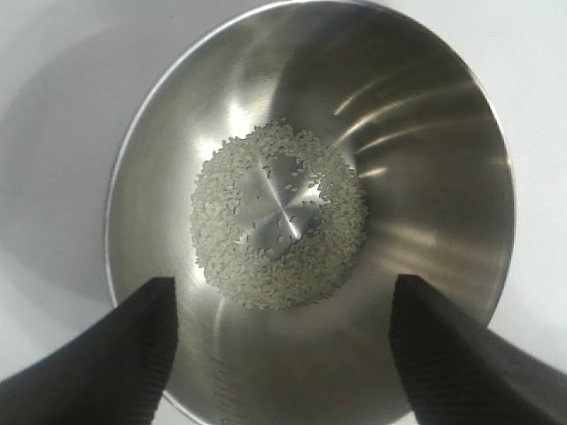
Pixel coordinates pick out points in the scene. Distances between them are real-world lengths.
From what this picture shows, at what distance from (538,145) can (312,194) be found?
18.9 centimetres

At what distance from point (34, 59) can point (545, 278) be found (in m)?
0.381

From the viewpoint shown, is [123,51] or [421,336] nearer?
[421,336]

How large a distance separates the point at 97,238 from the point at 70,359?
0.663 feet

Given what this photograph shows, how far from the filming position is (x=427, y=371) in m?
0.099

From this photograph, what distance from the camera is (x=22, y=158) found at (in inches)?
9.92

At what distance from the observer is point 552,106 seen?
0.355m

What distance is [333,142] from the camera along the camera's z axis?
28.8 centimetres

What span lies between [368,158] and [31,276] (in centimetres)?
20.8

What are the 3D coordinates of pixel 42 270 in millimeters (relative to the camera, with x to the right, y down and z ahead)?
(-139, 39, 260)

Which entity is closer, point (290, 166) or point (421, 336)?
point (421, 336)

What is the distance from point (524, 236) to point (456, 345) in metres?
0.305

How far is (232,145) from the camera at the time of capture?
273mm

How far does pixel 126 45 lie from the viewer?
266 millimetres

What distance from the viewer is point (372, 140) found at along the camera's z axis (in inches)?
10.99

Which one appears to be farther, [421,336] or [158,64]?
[158,64]

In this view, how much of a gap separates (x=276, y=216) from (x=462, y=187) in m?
0.110

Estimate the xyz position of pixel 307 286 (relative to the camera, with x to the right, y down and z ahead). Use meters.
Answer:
(0.012, 0.055, 0.296)

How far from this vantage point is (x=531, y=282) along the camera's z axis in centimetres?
35.6

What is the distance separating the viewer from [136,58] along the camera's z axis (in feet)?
0.882

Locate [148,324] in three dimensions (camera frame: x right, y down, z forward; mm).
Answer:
(-30, 27, 99)
